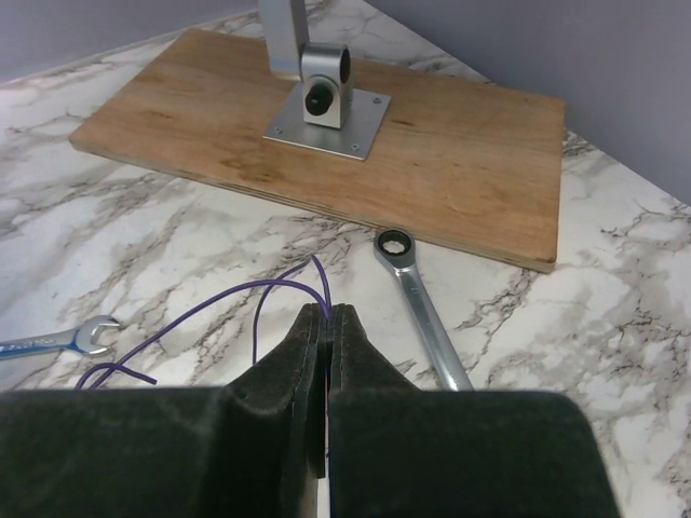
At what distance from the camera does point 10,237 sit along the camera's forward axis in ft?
1.102

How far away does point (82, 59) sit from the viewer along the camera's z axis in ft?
1.613

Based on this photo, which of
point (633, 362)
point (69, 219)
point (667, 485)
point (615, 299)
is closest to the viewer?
point (667, 485)

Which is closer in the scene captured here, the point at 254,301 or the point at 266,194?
the point at 254,301

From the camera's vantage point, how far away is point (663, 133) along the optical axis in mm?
378

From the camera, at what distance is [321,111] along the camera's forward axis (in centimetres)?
36.2

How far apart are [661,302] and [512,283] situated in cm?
11.1

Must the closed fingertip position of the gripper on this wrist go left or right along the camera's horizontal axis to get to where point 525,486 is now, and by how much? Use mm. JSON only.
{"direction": "right", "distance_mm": 18}

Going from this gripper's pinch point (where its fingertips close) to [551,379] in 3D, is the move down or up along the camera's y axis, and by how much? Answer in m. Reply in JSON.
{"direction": "down", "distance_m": 0.058}

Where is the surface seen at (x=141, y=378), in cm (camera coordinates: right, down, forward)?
(-13.5, 7.6, 27.5)

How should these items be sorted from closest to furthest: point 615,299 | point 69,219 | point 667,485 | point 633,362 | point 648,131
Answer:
point 667,485
point 633,362
point 615,299
point 69,219
point 648,131

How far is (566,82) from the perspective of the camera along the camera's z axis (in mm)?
429

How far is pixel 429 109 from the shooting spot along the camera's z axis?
42.3 cm

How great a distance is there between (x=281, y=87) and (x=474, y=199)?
23.3 cm

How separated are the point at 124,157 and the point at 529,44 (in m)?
0.421

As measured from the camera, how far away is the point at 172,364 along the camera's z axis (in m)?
0.279

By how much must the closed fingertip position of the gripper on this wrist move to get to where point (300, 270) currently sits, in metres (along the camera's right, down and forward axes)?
(-0.030, -0.013, 0.175)

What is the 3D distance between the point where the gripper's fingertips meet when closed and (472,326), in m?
0.179

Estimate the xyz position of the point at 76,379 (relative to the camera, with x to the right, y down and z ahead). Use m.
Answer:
(-0.176, 0.076, 0.272)

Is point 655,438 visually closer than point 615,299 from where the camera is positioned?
Yes

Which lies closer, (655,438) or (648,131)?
(655,438)

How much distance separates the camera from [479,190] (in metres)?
0.360

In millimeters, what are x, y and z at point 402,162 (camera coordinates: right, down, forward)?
(48, -88, 377)

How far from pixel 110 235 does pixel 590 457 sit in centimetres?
37.5

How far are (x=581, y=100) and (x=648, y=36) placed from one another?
0.258 feet

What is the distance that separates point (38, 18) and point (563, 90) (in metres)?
0.565

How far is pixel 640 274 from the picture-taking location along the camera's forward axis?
0.328 metres
